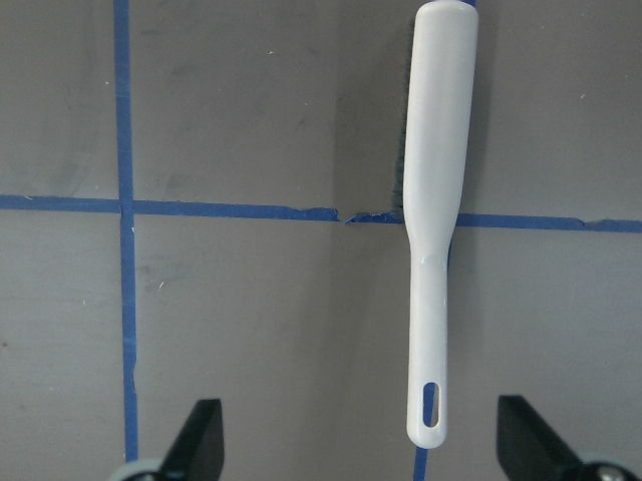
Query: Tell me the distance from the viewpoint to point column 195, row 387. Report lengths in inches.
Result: 14.4 in
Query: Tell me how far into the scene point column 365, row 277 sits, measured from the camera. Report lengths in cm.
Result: 35.5 cm
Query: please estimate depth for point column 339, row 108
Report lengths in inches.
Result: 13.0 in
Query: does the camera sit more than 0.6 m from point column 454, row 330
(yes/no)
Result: no
